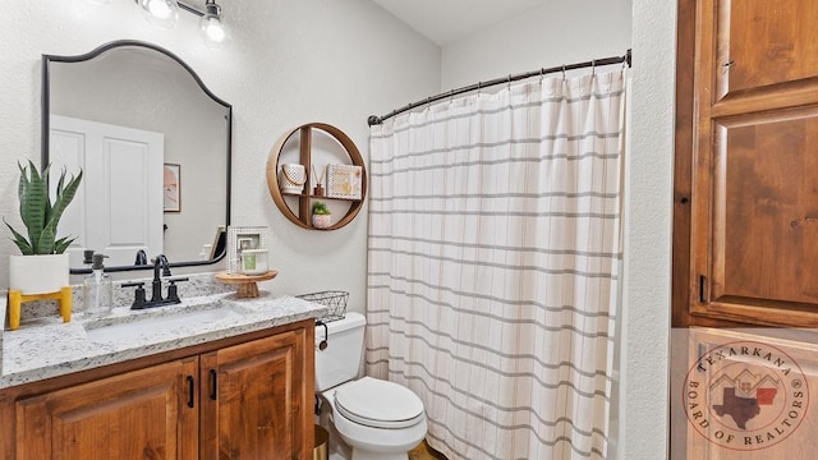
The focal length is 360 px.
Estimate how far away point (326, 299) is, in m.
2.084
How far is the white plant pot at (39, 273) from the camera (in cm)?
111.0
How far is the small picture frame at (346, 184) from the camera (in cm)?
210.0
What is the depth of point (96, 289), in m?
1.319
